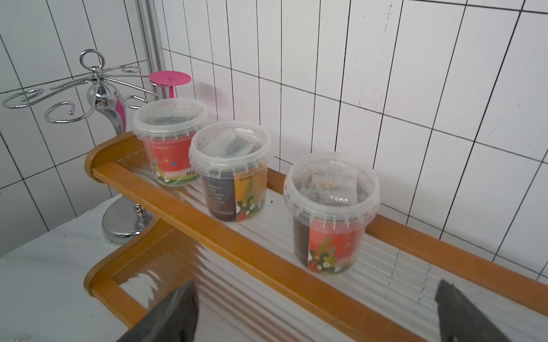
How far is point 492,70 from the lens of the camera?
310 mm

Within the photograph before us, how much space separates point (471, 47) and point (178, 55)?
64.3 centimetres

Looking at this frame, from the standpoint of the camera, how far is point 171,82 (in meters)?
0.573

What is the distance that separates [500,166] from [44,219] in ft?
2.994

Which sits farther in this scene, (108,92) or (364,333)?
(108,92)

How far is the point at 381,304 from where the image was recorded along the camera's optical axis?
203mm

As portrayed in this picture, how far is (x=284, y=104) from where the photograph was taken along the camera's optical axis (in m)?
0.566

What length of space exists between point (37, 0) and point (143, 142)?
1.665ft

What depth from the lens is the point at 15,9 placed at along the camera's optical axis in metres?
0.561

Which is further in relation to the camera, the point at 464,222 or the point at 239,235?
the point at 464,222

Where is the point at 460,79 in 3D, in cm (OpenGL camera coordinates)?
(24.8, 11.3, -33.8)

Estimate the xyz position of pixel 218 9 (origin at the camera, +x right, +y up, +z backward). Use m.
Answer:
(-0.109, 0.306, -0.571)

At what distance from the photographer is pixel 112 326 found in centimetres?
52.0

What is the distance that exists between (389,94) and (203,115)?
28.0 centimetres

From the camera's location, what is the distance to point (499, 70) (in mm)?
306

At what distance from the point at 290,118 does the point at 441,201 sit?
1.018 ft

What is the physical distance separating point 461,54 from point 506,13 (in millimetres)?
61

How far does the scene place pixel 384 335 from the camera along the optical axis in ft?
0.599

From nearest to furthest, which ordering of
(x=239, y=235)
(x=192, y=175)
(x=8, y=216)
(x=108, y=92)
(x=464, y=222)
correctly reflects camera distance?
1. (x=239, y=235)
2. (x=192, y=175)
3. (x=464, y=222)
4. (x=108, y=92)
5. (x=8, y=216)

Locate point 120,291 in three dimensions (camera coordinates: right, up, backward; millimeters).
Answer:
(-174, -128, -382)

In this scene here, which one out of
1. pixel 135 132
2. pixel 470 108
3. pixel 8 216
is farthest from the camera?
pixel 8 216

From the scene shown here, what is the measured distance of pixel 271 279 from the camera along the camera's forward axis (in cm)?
22.0

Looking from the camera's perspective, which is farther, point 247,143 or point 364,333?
point 247,143
